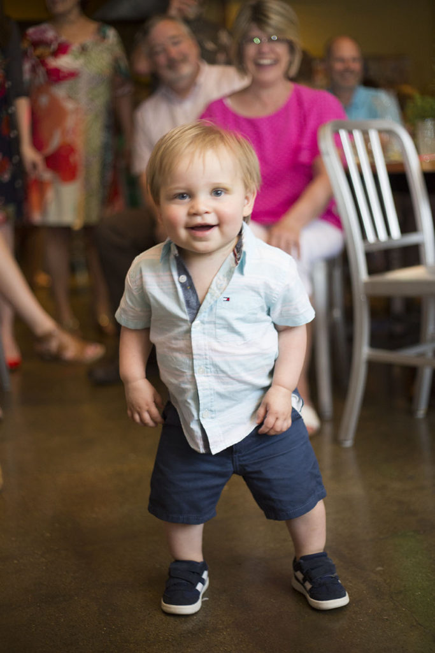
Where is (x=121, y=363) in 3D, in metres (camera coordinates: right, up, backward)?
(-0.15, -0.06, -1.08)

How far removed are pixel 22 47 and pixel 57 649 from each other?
2.33 metres

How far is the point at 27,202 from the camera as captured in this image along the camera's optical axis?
2961 mm

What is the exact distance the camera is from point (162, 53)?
2.29 m

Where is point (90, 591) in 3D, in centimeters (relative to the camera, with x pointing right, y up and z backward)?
(-21, -43, -115)

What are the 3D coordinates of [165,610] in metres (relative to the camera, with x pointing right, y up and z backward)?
(-0.08, -0.43, -1.07)

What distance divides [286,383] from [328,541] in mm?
389

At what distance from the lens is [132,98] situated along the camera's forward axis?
2980 millimetres

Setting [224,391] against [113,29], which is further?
[113,29]

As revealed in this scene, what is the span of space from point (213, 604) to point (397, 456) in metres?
0.69

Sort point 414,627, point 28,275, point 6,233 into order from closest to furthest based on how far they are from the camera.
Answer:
point 414,627 → point 6,233 → point 28,275

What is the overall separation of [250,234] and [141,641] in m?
0.60

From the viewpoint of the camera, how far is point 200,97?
7.78ft

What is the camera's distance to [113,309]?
2.39 meters

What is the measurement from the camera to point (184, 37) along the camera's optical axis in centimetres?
229

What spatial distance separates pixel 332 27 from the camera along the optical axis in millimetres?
7145

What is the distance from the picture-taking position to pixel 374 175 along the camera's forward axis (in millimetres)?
2301

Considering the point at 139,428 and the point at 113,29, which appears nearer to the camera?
the point at 139,428

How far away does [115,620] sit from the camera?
106 centimetres

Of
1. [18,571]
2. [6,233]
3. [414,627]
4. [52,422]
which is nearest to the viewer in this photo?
[414,627]

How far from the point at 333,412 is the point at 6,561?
103 cm

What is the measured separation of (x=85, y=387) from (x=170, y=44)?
3.82 ft

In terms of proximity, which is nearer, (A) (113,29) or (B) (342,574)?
(B) (342,574)
